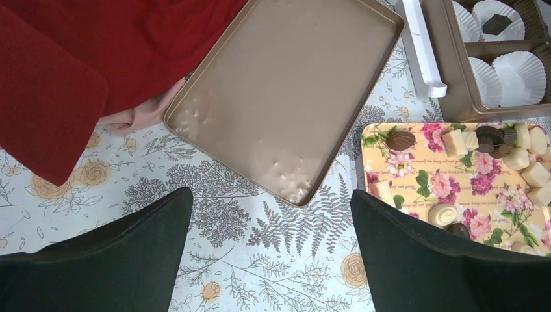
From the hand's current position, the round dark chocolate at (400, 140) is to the right.
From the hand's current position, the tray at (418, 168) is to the right.
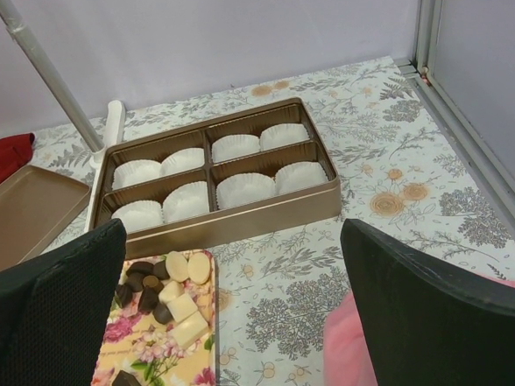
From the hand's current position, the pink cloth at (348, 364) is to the right.
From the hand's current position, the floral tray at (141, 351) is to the left.
